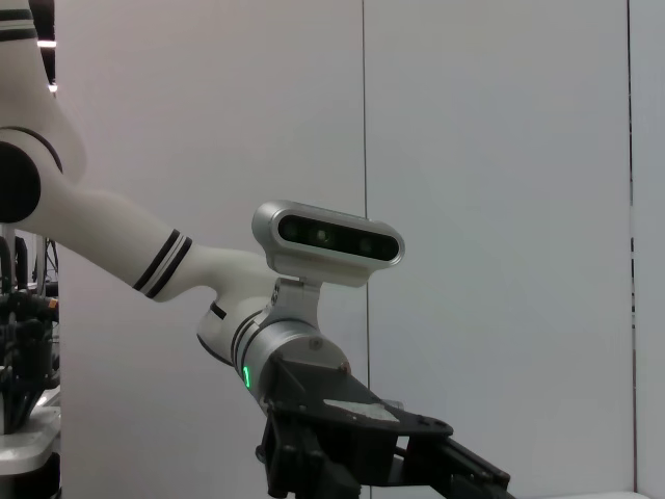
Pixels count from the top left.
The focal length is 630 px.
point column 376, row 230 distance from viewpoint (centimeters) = 48.6
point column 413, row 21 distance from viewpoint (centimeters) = 87.4
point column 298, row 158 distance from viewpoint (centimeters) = 85.0
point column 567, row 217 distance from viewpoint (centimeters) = 92.7
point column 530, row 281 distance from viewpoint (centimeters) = 92.2
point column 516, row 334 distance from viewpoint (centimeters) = 92.2
